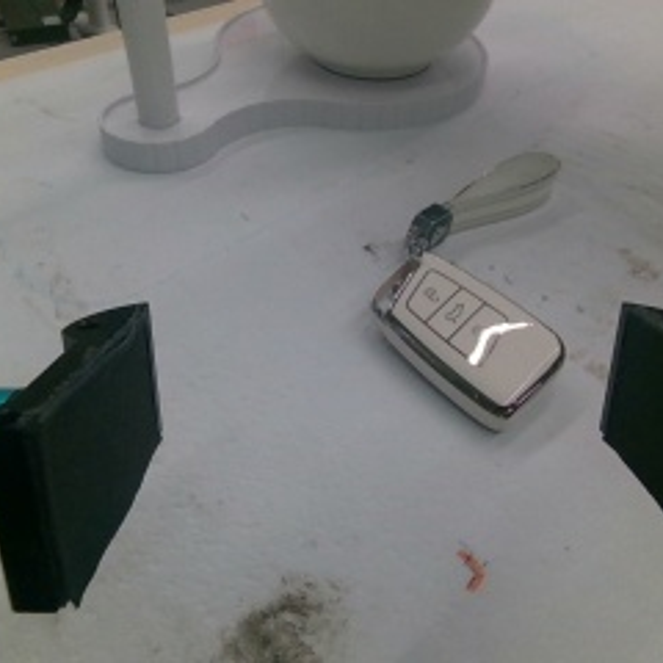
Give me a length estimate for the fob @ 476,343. Roughly 6.3 cm.
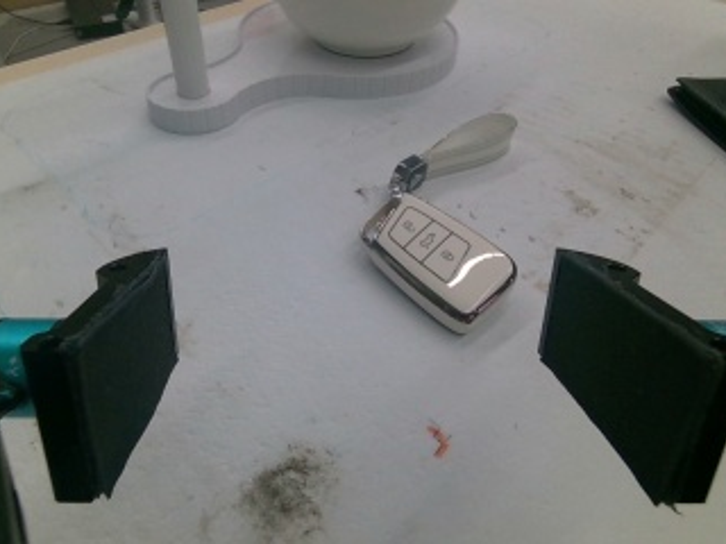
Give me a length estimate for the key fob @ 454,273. Roughly 6.4 cm.
